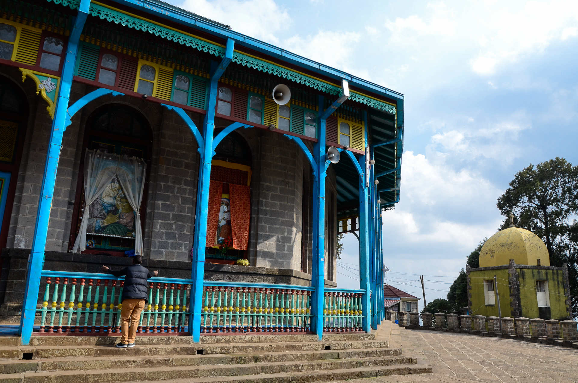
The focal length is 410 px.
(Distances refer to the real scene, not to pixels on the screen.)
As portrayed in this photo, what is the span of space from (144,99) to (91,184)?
2.55 m

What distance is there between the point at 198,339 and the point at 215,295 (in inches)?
89.2

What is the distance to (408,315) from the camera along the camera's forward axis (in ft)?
78.0

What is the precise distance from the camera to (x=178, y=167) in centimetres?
910

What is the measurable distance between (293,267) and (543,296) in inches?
859

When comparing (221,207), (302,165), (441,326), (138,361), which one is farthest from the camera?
(441,326)

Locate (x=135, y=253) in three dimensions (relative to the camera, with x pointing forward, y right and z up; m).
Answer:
(8.46, -3.17, -1.28)

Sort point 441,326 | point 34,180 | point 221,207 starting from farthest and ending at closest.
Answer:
point 441,326, point 221,207, point 34,180

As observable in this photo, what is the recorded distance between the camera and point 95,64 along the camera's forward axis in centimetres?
668

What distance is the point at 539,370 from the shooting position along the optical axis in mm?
8328

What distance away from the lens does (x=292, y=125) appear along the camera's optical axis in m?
8.34

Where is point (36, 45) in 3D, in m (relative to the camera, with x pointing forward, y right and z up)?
(6.28, -3.87, 2.24)

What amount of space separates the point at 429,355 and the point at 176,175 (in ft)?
23.1

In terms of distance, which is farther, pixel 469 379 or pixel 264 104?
pixel 264 104

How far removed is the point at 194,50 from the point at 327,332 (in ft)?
18.9

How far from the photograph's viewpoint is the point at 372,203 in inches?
459

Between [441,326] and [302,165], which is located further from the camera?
[441,326]

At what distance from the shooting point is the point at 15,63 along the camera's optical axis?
239 inches

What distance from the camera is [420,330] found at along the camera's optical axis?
21.2 meters

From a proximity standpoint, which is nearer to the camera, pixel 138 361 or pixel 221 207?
pixel 138 361

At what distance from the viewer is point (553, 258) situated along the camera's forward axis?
32.9 m

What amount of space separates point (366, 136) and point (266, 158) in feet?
8.06

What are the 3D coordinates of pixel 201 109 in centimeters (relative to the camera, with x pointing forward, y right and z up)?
(736, -157, 147)
